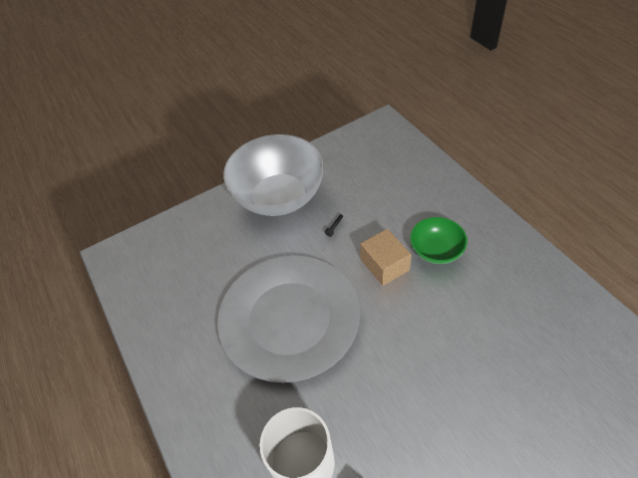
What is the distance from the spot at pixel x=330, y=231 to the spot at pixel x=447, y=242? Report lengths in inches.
About 7.6 in
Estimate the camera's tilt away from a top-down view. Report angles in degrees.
About 37 degrees
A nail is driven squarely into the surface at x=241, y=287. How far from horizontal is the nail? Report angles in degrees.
About 79 degrees
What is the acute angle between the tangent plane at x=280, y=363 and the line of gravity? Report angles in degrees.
About 74 degrees
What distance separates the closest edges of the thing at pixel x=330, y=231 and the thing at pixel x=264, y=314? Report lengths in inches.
About 2.3 in
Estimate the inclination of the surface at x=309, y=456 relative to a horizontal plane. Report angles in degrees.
About 0 degrees
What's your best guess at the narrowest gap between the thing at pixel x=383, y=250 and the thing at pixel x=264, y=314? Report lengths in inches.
About 1.7 in
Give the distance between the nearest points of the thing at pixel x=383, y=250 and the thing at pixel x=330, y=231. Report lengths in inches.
About 2.6 in
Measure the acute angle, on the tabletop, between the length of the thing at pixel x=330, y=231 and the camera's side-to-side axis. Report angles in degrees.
About 58 degrees
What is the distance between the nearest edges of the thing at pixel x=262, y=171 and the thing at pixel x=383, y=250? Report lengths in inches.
About 4.9 in
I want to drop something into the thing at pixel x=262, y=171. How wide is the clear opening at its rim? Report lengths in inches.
About 6.6 in
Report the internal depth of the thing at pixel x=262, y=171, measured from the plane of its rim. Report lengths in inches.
About 2.5 in
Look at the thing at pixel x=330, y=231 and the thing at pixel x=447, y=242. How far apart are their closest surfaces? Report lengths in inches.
About 4.9 in
